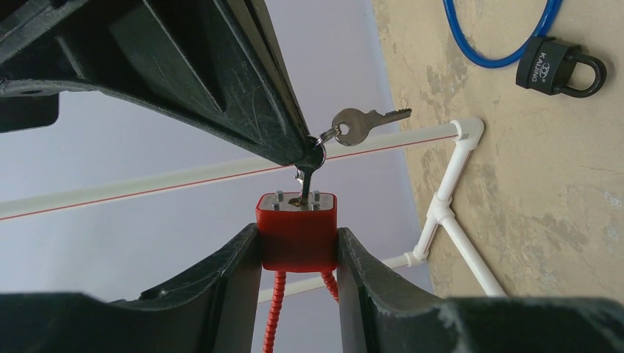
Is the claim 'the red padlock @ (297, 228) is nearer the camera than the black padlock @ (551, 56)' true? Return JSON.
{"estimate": "yes"}

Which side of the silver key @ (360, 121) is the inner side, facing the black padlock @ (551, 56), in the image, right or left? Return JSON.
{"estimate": "right"}

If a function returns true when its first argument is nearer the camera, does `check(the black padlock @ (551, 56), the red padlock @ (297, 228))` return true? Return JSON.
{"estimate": "no"}

